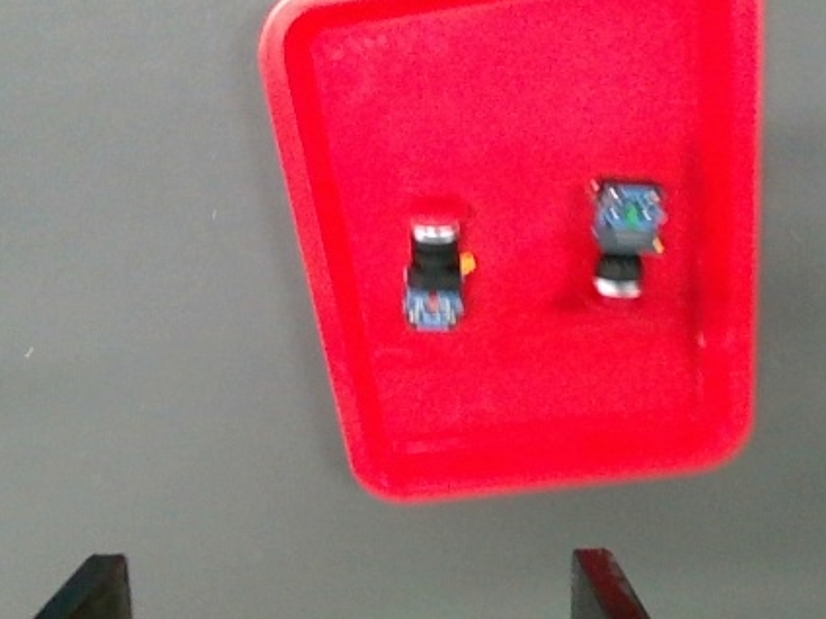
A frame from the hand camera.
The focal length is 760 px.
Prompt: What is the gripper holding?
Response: The gripper isn't holding anything.

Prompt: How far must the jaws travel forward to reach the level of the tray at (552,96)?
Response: 28.9 centimetres

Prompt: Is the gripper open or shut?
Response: Open

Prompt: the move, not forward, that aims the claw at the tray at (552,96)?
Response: right 9.7 centimetres / up 16.5 centimetres

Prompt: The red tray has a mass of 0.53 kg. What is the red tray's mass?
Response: 0.53 kg

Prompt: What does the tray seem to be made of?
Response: It seems to be made of plastic.

